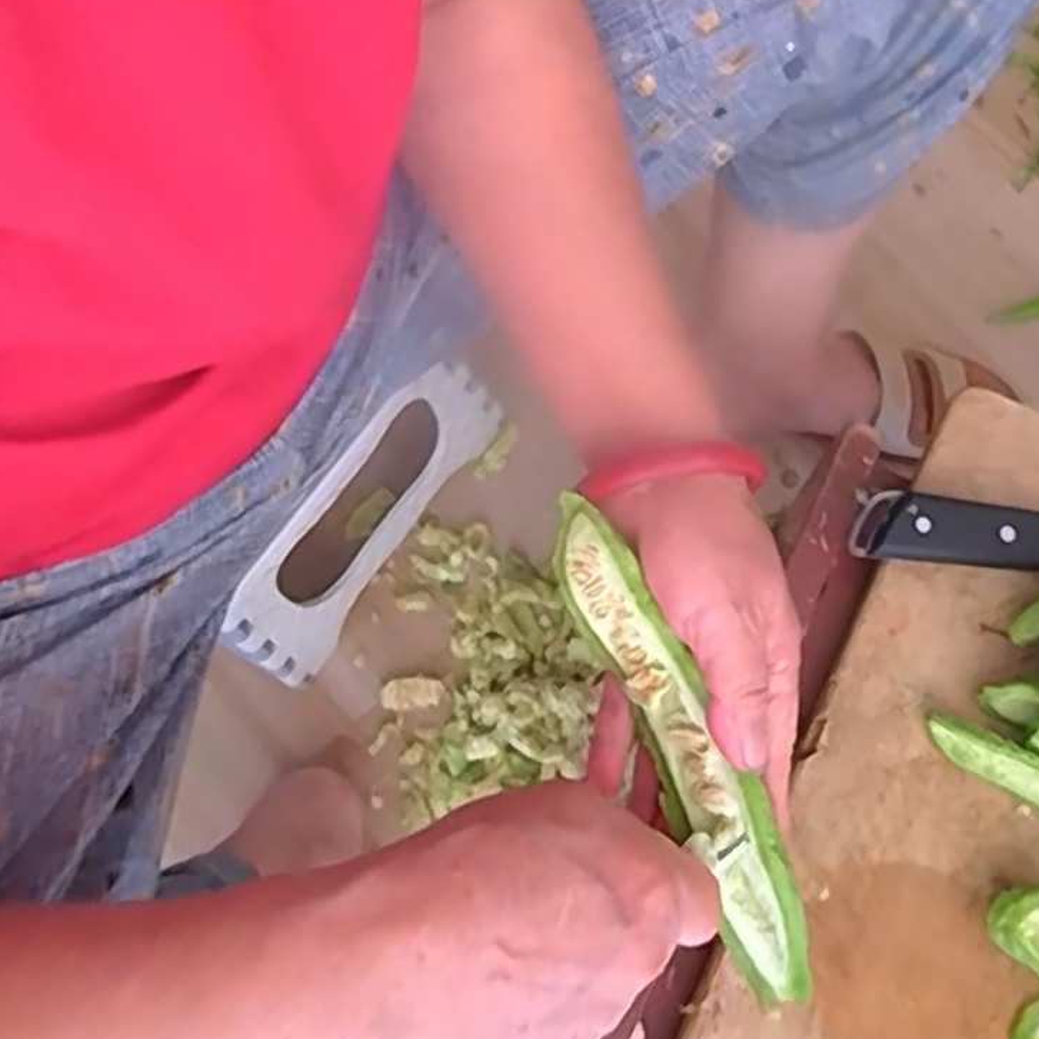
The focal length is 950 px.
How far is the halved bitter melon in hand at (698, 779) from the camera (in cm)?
33.6
